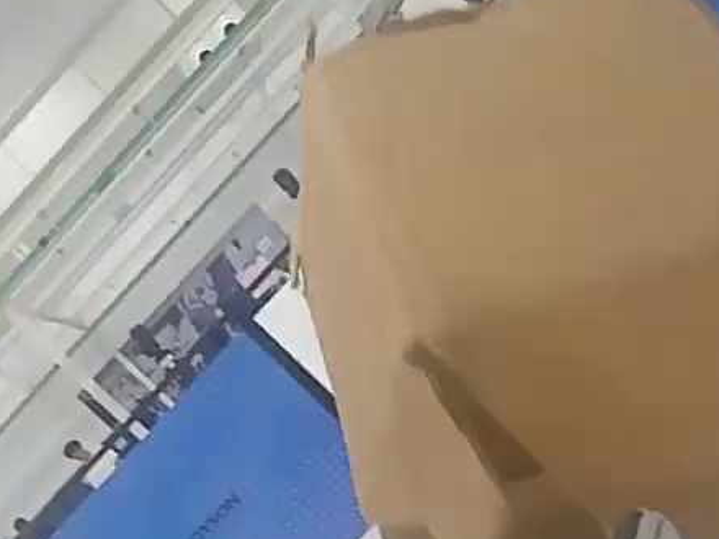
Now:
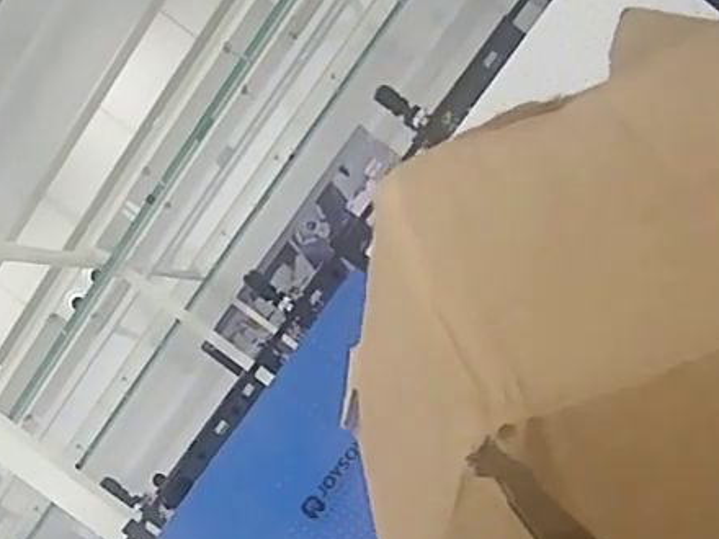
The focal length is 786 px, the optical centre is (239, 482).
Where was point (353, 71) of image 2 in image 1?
[254, 152]
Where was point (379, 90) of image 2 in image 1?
[278, 172]
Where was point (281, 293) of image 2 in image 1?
[165, 350]
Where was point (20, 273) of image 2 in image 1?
out of view
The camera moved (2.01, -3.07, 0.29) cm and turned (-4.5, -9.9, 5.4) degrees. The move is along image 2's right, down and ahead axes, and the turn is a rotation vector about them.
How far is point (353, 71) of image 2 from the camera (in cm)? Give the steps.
In image 1: (254, 152)
Lens distortion: too large to triangulate
Estimated depth ~ 537.3 cm
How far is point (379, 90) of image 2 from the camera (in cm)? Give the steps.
In image 1: (278, 172)
Lens distortion: small
Without the rotation = (278, 172) rotated by (4.5, 9.9, -5.4) degrees = (386, 82)
Disparity in y = 82 - 90 = -8 px, too small to triangulate
Estimated depth ~ 530.1 cm
